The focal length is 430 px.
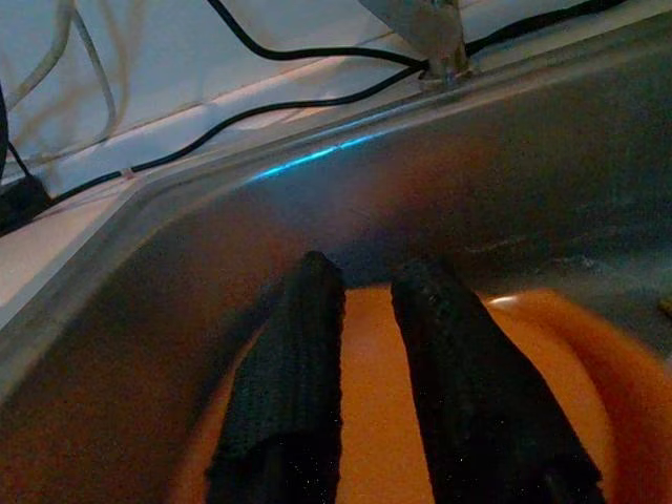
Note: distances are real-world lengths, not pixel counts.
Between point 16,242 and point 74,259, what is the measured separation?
0.130 meters

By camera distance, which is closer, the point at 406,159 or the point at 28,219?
the point at 406,159

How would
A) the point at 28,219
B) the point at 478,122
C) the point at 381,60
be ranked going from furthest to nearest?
the point at 28,219 → the point at 381,60 → the point at 478,122

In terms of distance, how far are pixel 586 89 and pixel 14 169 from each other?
48.9cm

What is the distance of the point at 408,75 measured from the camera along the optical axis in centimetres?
33.4

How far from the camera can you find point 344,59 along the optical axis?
340 mm

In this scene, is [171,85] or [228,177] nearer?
[228,177]

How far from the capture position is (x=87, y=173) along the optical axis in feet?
1.318

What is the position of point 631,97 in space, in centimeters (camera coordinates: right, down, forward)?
(18.3, -9.3, 25.8)

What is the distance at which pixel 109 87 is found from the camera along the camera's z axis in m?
0.374

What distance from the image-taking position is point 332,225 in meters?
0.318

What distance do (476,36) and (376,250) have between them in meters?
0.187

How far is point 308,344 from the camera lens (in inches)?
2.60

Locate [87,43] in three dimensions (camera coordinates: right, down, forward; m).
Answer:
(-0.208, -0.171, 0.349)

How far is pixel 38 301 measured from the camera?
0.232m

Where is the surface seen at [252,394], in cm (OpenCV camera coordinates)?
(-1.2, 2.2, 6.2)

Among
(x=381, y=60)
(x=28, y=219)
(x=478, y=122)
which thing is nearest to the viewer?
(x=478, y=122)

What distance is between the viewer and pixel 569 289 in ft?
1.059

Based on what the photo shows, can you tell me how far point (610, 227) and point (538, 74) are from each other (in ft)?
0.418

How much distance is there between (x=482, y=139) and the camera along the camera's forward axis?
284 millimetres

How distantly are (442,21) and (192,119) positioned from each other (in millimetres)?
233

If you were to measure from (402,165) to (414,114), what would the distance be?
35 mm

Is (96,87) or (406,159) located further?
(96,87)
